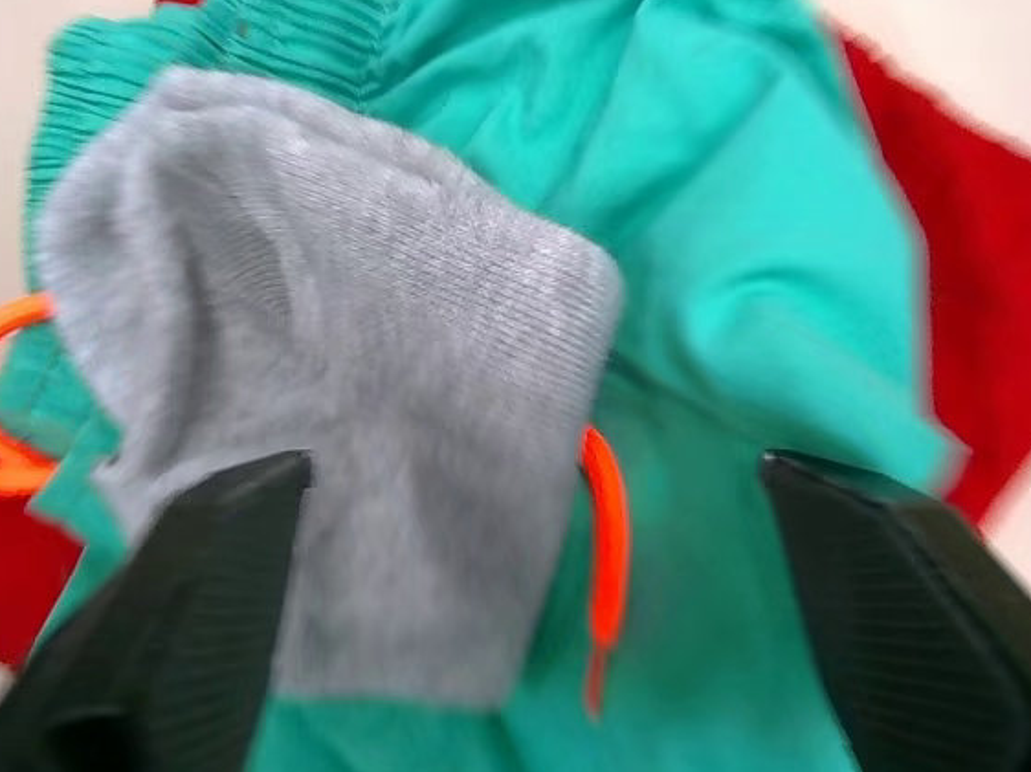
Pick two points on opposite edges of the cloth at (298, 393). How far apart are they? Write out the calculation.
True size ≈ 8.4 cm
Edges: (55, 308), (573, 490)
Size in the image = √((573 − 55)² + (490 − 308)²) = 549 px
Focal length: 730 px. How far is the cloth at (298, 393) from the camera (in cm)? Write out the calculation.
Depth = focal length × true size ÷ size in the image = 730 × 8.4 ÷ 549 = 11.2 cm
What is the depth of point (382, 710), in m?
0.12
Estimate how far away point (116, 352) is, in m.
0.11
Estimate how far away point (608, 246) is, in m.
0.11
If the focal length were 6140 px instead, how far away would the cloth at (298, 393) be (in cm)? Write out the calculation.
Depth = focal length × true size ÷ size in the image = 6140 × 8.4 ÷ 549 = 93.9 cm
